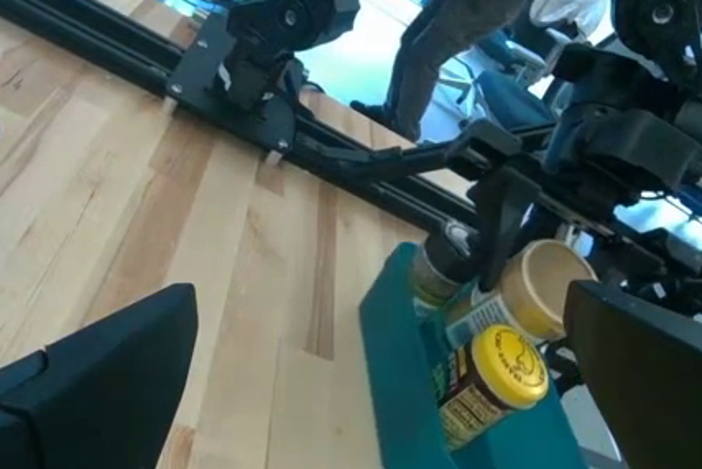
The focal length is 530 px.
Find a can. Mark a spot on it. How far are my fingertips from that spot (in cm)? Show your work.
Where the fingertips would meet: pixel (391, 307), depth ≈ 11.0 cm
Can: pixel (490, 379), depth ≈ 30.3 cm
Ahead = object depth - fingertip depth = 30.3 - 11.0 = 19.3 cm
Right of the fingertips ≈ 7.5 cm
Down from the fingertips ≈ 7.5 cm
Distance = sqrt(ahead^2 + right^2 + down^2) = sqrt(19.3^2 + 7.5^2 + 7.5^2) = 22.0 cm
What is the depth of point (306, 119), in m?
0.566
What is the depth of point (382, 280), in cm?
41.9
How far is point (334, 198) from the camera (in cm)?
53.8
